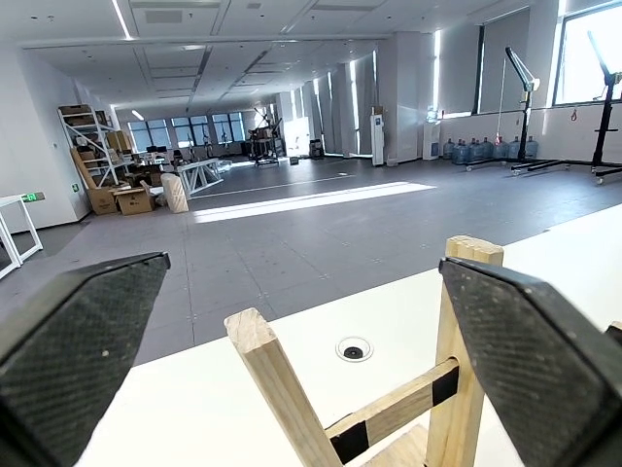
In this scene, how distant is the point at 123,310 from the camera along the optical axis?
74 millimetres

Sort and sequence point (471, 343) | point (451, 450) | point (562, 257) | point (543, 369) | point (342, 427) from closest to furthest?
point (543, 369)
point (471, 343)
point (342, 427)
point (451, 450)
point (562, 257)

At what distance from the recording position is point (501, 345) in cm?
6.6

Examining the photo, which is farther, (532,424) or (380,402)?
(380,402)

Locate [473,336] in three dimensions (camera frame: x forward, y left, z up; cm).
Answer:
(7.7, -4.2, -2.3)

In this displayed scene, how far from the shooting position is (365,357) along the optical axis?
1.440ft

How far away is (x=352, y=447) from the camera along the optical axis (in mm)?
184

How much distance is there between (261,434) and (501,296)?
0.361m

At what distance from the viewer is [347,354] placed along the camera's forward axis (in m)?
0.449

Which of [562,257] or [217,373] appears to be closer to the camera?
[217,373]

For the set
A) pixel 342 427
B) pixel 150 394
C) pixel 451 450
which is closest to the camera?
pixel 342 427

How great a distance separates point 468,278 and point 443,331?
164 millimetres

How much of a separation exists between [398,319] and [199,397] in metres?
0.335

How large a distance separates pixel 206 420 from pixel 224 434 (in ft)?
0.114

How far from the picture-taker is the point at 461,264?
0.273 ft

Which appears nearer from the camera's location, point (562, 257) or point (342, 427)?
point (342, 427)

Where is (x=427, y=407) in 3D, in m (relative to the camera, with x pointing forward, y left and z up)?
(0.210, -0.083, -0.113)

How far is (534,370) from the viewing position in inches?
2.20

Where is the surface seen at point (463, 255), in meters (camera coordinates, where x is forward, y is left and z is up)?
(0.188, -0.097, -0.004)

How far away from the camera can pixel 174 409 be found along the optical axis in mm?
389

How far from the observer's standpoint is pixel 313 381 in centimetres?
40.8

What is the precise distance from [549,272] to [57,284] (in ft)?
2.497

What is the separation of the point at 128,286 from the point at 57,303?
2.1 cm
